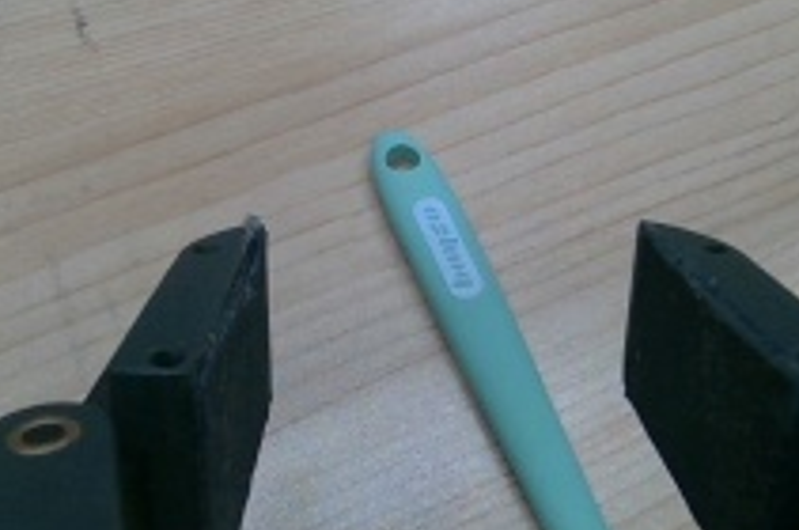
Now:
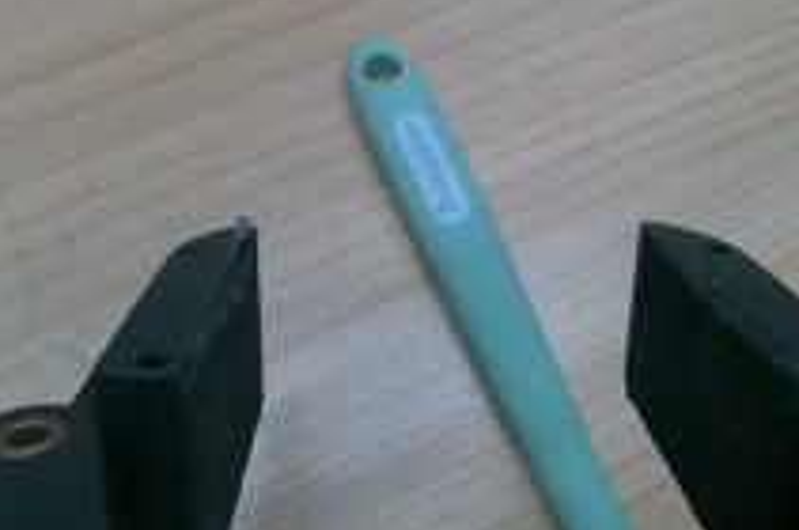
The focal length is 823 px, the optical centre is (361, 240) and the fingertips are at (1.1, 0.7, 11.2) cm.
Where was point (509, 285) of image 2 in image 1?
[518, 354]
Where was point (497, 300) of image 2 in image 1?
[508, 367]
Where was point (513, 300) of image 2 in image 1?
[522, 367]
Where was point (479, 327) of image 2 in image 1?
[491, 391]
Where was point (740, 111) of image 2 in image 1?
[725, 202]
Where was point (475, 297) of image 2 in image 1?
[487, 363]
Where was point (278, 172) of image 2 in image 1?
[307, 248]
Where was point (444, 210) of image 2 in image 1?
[460, 285]
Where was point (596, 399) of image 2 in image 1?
[600, 461]
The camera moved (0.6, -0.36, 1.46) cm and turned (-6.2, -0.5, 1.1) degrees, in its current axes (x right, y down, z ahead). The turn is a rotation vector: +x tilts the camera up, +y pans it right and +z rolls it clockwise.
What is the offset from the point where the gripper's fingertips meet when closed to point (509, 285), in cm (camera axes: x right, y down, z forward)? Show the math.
Same point in image 1: (518, 354)
Lens distortion: small
Corrected for the turn = (518, 354) rotated by (6.2, 0.5, -1.1) degrees = (525, 261)
Shift in y = 261 − 285 = -24 px
Pixels from centre = 261 − 240 = 21 px
Depth = (focal length × move down − pixels from centre × move ahead) ÷ shift = (823 × (-0.36) − 21 × 1.46) ÷ (-24) = (-296.28 − 30.66) ÷ (-24) = -326.94 ÷ (-24) = 13.6 cm
Right of the camera = (x − centre x) × depth ÷ focal length = (509 − 361) × 13.6 ÷ 823 = 2.4 cm
Down from the camera = (y − centre y) × depth ÷ focal length = (285 − 240) × 13.6 ÷ 823 = 0.7 cm
From the fingertips = (right, down, depth) − fingertips = (2.4, 0.7, 13.6) − (1.1, 0.7, 11.2) = (1.3, 0.0, 2.4) cm
Is that point where the fingertips would close? no
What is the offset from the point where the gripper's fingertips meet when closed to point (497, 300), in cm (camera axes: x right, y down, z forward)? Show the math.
Same point in image 1: (508, 367)
Lens distortion: small
Corrected for the turn = (508, 367) rotated by (6.2, 0.5, -1.1) degrees = (515, 274)
Shift in y = 274 − 300 = -26 px
Pixels from centre = 274 − 240 = 34 px
Depth = (focal length × move down − pixels from centre × move ahead) ÷ shift = (823 × (-0.36) − 34 × 1.46) ÷ (-26) = (-296.28 − 49.64) ÷ (-26) = -345.92 ÷ (-26) = 13.3 cm
Right of the camera = (x − centre x) × depth ÷ focal length = (497 − 361) × 13.3 ÷ 823 = 2.2 cm
Down from the camera = (y − centre y) × depth ÷ focal length = (300 − 240) × 13.3 ÷ 823 = 1.0 cm
From the fingertips = (right, down, depth) − fingertips = (2.2, 1.0, 13.3) − (1.1, 0.7, 11.2) = (1.1, 0.3, 2.1) cm
Is that point where the fingertips would close? no
